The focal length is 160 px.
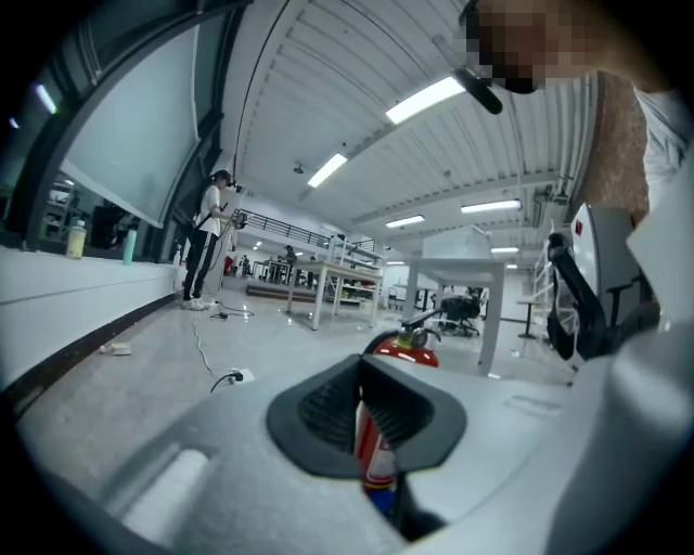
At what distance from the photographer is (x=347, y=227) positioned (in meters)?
5.132

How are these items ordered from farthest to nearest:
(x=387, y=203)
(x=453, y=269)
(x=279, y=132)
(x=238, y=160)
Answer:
(x=387, y=203) → (x=238, y=160) → (x=279, y=132) → (x=453, y=269)

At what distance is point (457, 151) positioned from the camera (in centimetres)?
189.7

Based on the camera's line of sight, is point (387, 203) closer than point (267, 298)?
No

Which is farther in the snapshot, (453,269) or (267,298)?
(267,298)

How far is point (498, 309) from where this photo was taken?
639 mm

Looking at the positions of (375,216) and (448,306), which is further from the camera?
(375,216)

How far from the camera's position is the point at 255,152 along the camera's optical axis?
2436mm

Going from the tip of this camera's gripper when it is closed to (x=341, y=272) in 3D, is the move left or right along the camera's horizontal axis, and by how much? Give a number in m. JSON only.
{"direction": "left", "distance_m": 0.143}

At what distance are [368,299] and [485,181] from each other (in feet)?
12.822

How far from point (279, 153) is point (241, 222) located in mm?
2087

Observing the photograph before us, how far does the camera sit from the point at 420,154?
2.185 metres

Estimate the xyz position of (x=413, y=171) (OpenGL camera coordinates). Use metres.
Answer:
(1.117, 1.922, -2.626)

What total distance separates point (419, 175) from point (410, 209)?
1.026m

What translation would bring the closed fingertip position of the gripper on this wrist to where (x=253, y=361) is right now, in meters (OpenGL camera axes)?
(-0.565, -0.427, -0.659)

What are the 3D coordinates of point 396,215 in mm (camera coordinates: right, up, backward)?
(1159, 1627, -4167)

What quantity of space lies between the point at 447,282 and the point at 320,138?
9.092ft

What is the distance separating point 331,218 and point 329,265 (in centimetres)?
380.2

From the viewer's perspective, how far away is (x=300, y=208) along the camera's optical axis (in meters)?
4.965

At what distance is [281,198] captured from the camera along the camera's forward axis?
4.250 m

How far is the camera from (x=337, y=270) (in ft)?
5.821

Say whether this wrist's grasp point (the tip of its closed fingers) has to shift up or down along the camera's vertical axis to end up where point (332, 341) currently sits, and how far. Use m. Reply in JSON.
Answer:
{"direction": "down", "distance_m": 0.536}

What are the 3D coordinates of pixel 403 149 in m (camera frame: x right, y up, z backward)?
(0.804, 2.013, -2.154)

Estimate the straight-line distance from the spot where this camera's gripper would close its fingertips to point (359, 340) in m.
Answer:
1.546

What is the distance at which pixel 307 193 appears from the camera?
12.387 feet

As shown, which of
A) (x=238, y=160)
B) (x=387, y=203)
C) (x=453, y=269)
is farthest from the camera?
(x=387, y=203)

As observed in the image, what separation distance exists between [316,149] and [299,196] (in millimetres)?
1870
